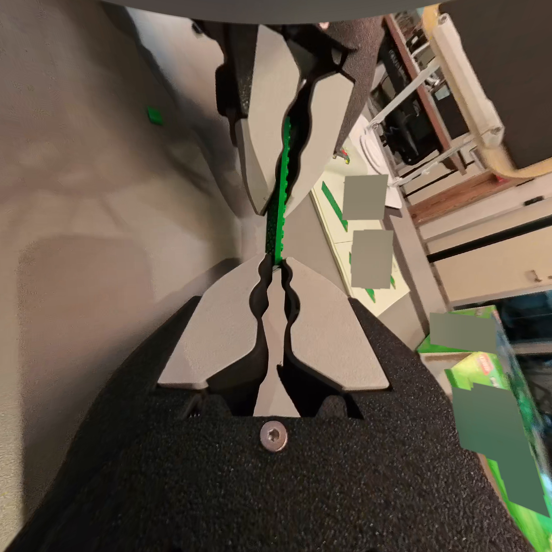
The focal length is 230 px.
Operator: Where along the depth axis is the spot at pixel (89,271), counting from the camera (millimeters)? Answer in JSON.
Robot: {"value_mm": 109}
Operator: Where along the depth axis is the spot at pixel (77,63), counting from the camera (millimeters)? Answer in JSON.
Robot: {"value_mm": 135}
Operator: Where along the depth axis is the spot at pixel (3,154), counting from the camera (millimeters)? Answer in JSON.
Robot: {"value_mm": 101}
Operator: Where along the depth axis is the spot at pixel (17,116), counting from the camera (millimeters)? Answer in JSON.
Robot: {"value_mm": 109}
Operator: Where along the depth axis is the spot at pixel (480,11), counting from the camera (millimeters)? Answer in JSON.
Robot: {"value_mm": 331}
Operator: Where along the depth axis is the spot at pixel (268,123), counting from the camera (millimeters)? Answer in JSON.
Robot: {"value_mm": 129}
